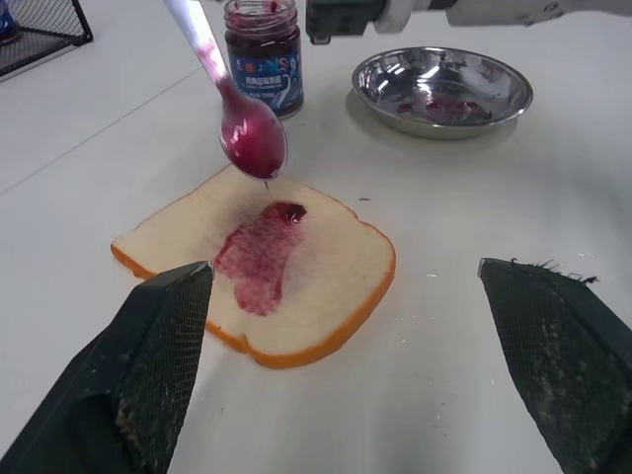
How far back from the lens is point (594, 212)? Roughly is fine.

24 centimetres.

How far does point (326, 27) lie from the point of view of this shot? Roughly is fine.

18 centimetres.

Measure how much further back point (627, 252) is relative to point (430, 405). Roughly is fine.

6 centimetres.

